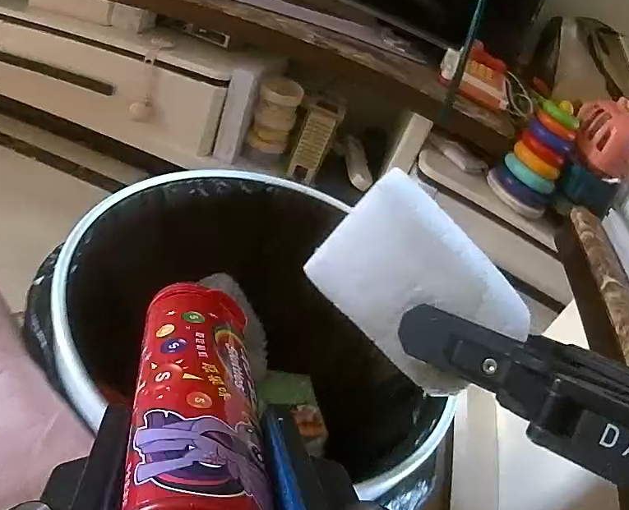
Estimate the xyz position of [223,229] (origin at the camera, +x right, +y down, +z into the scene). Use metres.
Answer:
(-0.056, -0.016, 0.309)

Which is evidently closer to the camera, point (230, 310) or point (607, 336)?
point (230, 310)

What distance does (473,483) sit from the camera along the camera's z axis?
72.8 centimetres

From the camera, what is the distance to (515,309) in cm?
17.6

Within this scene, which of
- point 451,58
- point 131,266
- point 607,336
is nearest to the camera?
point 131,266

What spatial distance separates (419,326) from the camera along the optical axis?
0.171 metres

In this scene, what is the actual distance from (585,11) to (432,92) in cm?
53.0

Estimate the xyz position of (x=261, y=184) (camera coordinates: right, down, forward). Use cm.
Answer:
(-3.1, -4.2, 30.4)

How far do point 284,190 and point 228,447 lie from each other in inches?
9.04

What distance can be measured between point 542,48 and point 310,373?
109.0 centimetres

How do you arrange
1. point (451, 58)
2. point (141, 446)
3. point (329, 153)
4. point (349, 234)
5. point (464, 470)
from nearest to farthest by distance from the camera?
point (141, 446) < point (349, 234) < point (464, 470) < point (451, 58) < point (329, 153)

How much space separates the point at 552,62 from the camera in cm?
105.4

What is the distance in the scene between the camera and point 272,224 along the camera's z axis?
0.316 meters

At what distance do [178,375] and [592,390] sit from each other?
102 millimetres

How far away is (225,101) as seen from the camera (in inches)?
39.03

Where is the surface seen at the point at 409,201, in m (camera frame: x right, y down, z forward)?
(0.033, -0.018, 0.173)

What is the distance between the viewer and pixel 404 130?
3.439 feet

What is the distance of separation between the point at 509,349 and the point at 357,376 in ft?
0.590

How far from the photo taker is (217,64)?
0.965 meters

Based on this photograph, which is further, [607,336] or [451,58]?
[451,58]

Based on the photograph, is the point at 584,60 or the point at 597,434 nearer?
the point at 597,434

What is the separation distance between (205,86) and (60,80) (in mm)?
362

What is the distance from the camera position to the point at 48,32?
37.19 inches
